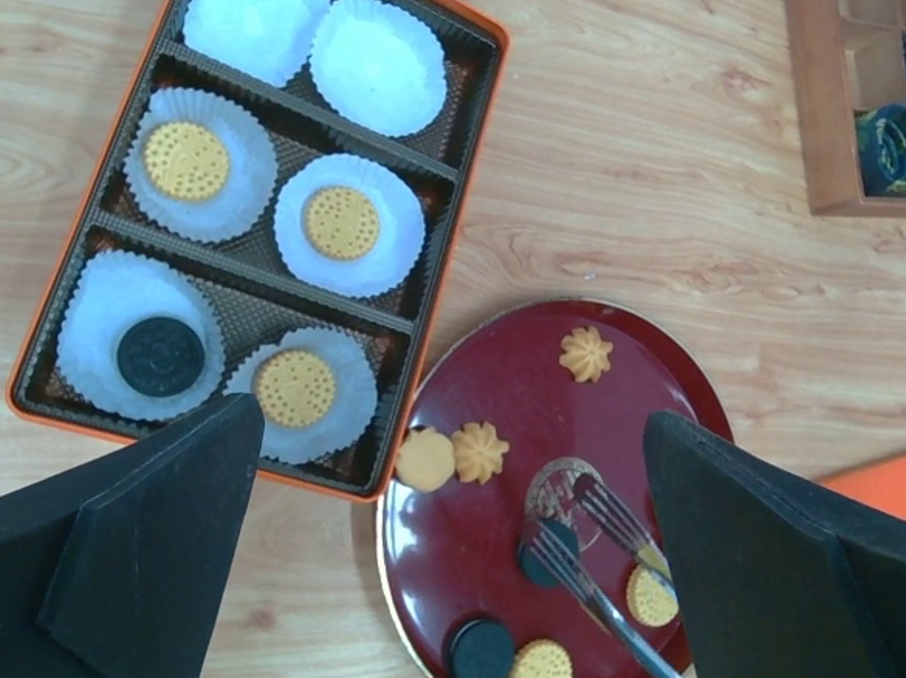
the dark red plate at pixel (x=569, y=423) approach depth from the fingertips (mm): 185
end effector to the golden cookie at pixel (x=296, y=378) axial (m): 0.156
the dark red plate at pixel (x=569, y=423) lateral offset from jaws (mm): right by 84
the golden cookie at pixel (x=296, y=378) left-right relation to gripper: left
